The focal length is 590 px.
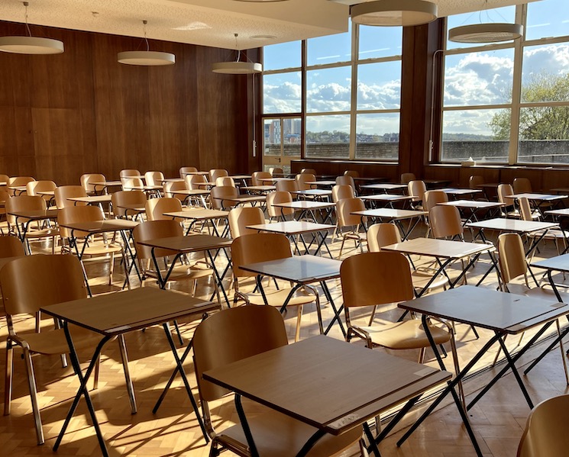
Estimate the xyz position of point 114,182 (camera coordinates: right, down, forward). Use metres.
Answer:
(-3.22, -0.87, 11.15)

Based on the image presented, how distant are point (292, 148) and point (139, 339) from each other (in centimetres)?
1203

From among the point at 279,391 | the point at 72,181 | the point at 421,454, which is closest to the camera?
the point at 279,391

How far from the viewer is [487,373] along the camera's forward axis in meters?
4.01

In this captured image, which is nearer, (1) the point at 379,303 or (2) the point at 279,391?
(2) the point at 279,391

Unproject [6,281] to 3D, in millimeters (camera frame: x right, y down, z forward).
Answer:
(-1617, 306, 3430)

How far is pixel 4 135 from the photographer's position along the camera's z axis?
12.6m

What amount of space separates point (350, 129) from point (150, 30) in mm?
5385

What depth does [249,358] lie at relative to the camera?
7.37 feet

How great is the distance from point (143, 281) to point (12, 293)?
246cm

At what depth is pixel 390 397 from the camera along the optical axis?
6.27 ft

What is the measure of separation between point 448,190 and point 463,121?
10.6 feet

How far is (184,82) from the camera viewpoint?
1566 centimetres

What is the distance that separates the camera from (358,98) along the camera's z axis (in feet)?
47.2

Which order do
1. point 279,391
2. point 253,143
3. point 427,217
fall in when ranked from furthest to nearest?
1. point 253,143
2. point 427,217
3. point 279,391

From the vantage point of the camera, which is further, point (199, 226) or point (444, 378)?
point (199, 226)

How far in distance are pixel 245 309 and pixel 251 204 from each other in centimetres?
1007

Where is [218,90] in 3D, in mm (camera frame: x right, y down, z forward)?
(-1843, -3835, 16359)

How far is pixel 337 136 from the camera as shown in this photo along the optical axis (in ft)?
49.2

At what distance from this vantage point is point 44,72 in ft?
42.9

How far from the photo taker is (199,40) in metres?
13.0

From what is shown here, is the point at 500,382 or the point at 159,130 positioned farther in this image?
the point at 159,130

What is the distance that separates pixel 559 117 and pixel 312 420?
36.0 ft
